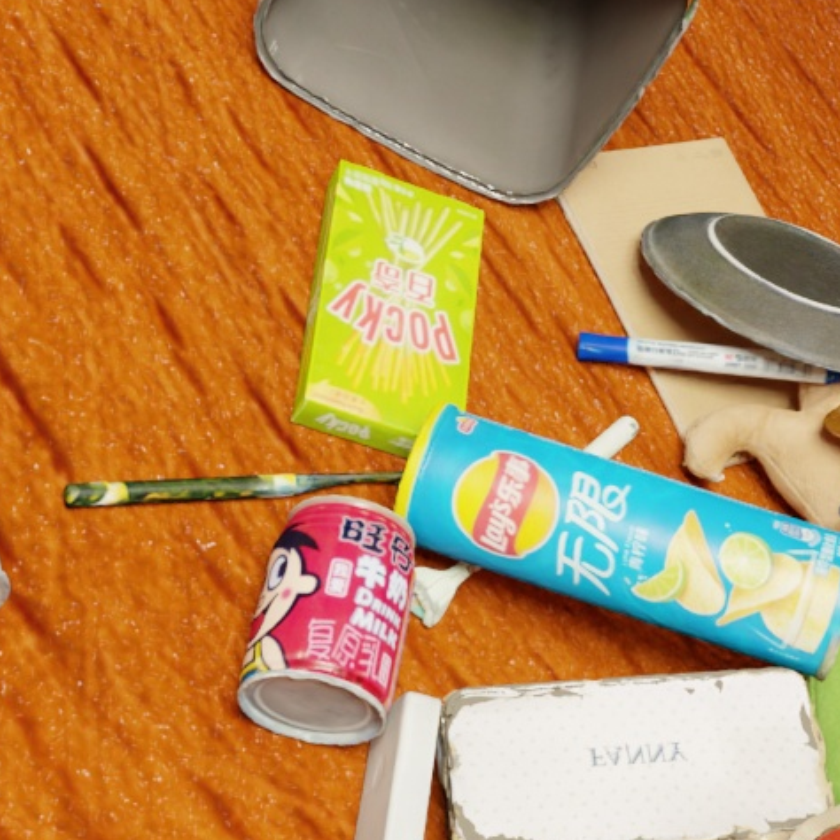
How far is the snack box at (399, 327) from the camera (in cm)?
83.9
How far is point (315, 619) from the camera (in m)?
0.69
